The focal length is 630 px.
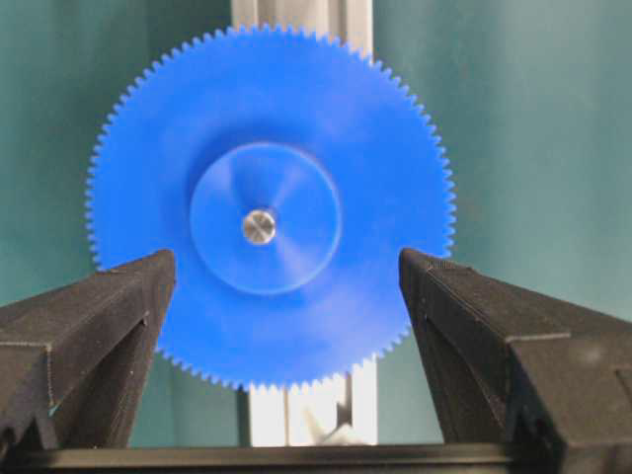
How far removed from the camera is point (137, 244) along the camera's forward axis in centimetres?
25.6

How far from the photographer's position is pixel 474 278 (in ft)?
0.432

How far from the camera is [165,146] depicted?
25.0 centimetres

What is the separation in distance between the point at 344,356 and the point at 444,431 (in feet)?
0.426

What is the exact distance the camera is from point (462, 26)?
0.291 meters

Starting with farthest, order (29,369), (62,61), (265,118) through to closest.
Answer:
(62,61) > (265,118) > (29,369)

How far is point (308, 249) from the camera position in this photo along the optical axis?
24.7 cm

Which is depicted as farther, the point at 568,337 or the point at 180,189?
the point at 180,189

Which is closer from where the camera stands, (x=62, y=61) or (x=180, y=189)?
(x=180, y=189)

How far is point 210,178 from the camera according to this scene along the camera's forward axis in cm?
24.4

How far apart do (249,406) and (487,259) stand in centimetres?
13.6

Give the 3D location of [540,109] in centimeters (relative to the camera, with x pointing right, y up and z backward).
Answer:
(11.1, 5.8, -29.6)

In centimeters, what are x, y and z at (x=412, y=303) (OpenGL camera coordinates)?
(2.6, -1.7, -15.3)

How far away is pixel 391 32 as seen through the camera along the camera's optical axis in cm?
29.1

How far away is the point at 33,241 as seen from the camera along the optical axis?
12.14 inches

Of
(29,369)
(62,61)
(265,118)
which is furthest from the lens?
(62,61)

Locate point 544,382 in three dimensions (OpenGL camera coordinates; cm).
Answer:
(3.4, -2.1, -9.0)

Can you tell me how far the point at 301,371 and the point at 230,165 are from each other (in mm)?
91

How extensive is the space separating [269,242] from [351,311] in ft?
0.148

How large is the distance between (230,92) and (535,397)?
18.5 centimetres

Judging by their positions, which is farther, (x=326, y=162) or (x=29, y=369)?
(x=326, y=162)

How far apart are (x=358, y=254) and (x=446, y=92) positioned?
0.320ft

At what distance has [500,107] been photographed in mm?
296
